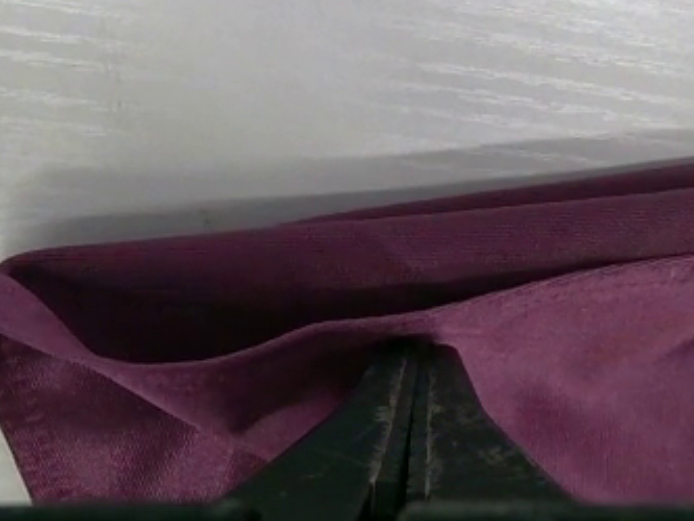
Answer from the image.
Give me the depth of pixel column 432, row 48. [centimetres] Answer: Roughly 14.2 centimetres from the viewpoint.
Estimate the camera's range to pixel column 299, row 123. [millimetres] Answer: Looks like 145 millimetres.
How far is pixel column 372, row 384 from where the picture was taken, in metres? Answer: Its depth is about 0.118 metres.
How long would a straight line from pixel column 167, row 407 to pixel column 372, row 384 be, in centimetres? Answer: About 5.2 centimetres.
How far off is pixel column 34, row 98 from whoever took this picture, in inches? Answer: The depth is 5.4 inches.
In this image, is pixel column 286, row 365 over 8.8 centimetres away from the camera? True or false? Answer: true
